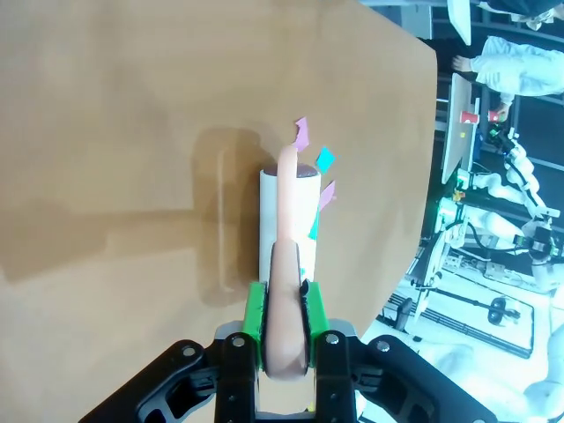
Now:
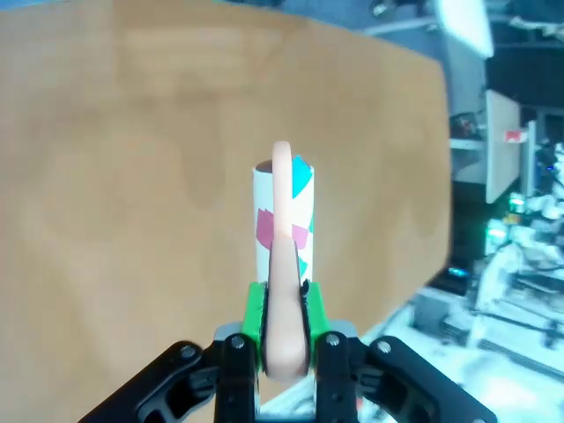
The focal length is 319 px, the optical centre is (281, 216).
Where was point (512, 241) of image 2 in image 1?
[463, 221]
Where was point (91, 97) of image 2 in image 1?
[25, 129]
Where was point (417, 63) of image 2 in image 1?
[421, 53]
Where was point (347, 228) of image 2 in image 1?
[355, 252]
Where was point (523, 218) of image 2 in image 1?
[467, 194]
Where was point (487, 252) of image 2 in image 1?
[437, 230]
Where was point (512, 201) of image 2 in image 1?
[458, 177]
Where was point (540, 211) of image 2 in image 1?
[486, 189]
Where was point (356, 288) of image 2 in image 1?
[353, 309]
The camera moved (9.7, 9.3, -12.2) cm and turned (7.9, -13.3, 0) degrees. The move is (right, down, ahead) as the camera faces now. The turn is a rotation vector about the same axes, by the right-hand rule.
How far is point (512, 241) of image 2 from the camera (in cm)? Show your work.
Match in image 1: (463, 221)
Lens distortion: too large to triangulate
Estimated depth ~ 146.0 cm
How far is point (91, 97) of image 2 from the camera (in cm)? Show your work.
Match in image 1: (25, 129)
Lens distortion: too large to triangulate
Estimated depth ~ 25.6 cm
